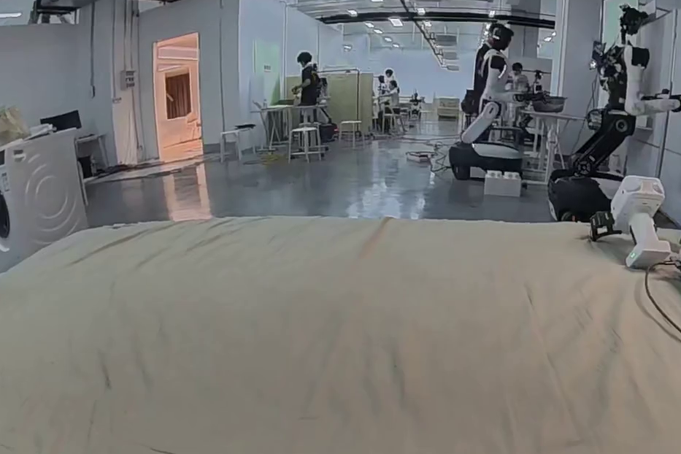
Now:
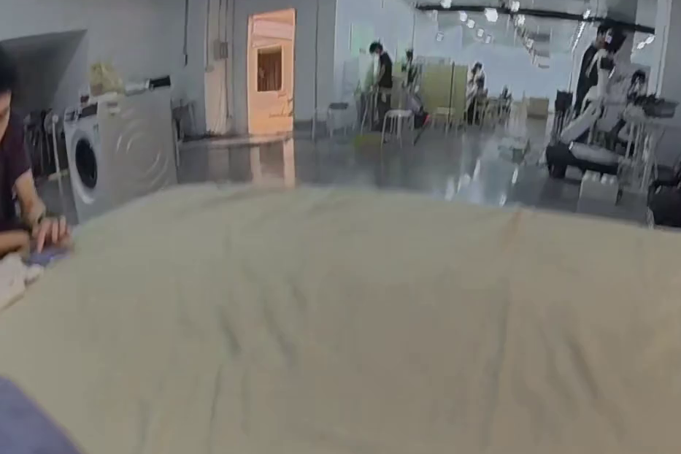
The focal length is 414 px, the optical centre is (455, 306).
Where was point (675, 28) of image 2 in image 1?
[574, 20]
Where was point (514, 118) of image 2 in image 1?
[425, 121]
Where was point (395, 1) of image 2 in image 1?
[300, 15]
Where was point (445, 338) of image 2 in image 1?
[278, 356]
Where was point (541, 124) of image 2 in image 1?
[452, 125]
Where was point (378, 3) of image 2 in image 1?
[282, 18]
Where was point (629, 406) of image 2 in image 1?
[436, 403]
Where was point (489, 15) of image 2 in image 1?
[394, 22]
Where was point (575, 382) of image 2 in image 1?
[388, 385]
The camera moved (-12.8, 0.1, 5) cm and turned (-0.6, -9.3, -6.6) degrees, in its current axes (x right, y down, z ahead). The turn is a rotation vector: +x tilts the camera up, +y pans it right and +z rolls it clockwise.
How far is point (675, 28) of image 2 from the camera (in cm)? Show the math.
Same point in image 1: (574, 20)
Lens distortion: too large to triangulate
Depth by eye: about 419.4 cm
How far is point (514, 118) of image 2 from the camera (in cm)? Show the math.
Same point in image 1: (425, 121)
Lens distortion: too large to triangulate
Depth by eye: about 596.5 cm
